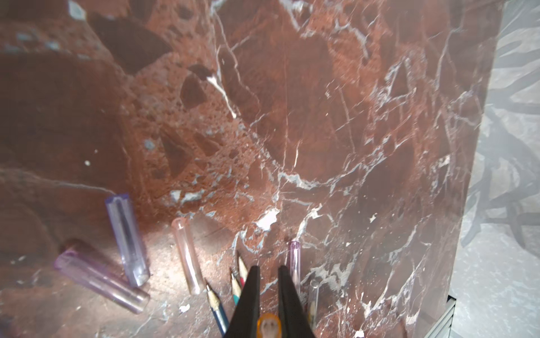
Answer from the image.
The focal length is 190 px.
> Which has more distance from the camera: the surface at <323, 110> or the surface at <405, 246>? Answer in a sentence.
Comparing how far the surface at <405, 246> and the surface at <323, 110> are from the camera, the farther is the surface at <405, 246>.
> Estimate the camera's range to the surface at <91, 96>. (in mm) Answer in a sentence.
The z-distance from the camera to the surface at <91, 96> is 88 millimeters.
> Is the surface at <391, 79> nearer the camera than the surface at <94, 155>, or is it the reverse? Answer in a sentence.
Of the surface at <94, 155> and the surface at <391, 79>, the one nearer the lens is the surface at <94, 155>.
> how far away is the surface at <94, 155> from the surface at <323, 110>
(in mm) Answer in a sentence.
The direct distance between the surface at <323, 110> and the surface at <94, 155> works out to 159 millimeters.
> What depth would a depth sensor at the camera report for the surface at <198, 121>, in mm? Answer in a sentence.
The picture puts the surface at <198, 121> at a depth of 114 millimeters.
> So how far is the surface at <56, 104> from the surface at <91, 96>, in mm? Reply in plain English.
Straight-line distance, the surface at <56, 104> to the surface at <91, 96>: 13 millimeters.
